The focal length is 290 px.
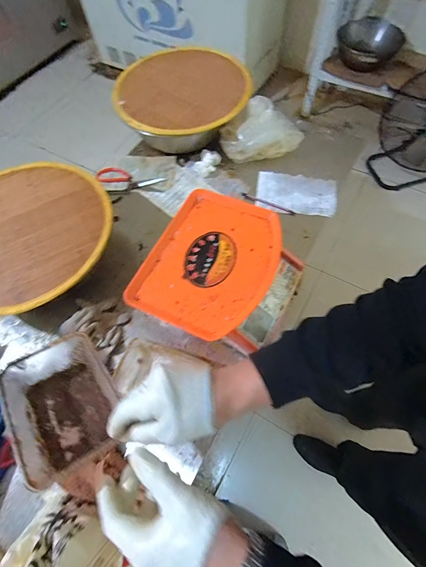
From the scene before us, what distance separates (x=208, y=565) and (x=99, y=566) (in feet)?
0.696

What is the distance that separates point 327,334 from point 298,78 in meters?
2.478

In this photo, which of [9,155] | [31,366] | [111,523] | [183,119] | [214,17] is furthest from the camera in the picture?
[9,155]

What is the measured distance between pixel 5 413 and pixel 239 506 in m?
1.146

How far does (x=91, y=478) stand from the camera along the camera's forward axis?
48.4 centimetres

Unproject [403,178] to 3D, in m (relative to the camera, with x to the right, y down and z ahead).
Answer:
(1.169, -0.648, 1.778)

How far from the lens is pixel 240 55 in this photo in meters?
1.866

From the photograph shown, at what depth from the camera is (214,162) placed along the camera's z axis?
0.801 m

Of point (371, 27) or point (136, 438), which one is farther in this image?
point (371, 27)

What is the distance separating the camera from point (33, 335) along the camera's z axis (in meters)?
0.649

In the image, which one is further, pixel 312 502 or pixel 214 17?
pixel 214 17

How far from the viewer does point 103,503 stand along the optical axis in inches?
11.92

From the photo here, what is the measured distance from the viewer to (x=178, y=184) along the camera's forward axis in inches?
31.15

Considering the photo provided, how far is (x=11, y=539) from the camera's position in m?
0.481

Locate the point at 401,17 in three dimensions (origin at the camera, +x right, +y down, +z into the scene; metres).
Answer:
(1.127, -1.589, 1.726)

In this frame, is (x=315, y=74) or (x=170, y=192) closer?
(x=170, y=192)

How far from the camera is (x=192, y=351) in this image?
0.609m

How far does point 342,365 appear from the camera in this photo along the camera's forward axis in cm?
32.3

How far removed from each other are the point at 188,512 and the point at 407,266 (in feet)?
5.953

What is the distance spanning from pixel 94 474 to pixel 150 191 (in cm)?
65.6

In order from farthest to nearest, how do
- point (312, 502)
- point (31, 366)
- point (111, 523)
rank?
1. point (312, 502)
2. point (31, 366)
3. point (111, 523)

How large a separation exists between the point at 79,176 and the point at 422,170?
1963mm

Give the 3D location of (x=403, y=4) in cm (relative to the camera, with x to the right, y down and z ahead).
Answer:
(113.9, -166.6, 172.4)
